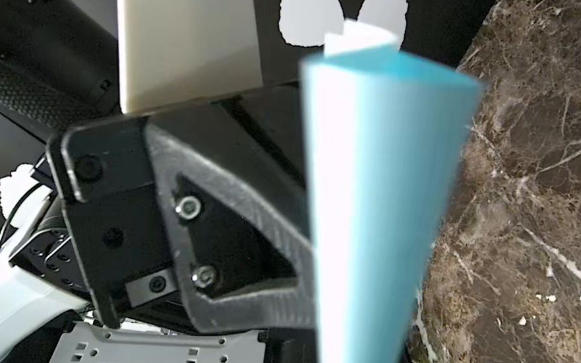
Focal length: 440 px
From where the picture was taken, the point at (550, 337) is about 31 centimetres away.
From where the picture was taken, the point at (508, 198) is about 40 centimetres away.
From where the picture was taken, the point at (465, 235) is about 44 centimetres away.
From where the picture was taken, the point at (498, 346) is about 35 centimetres away.
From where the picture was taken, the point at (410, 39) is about 60 centimetres away.
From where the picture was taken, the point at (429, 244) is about 6 centimetres away.
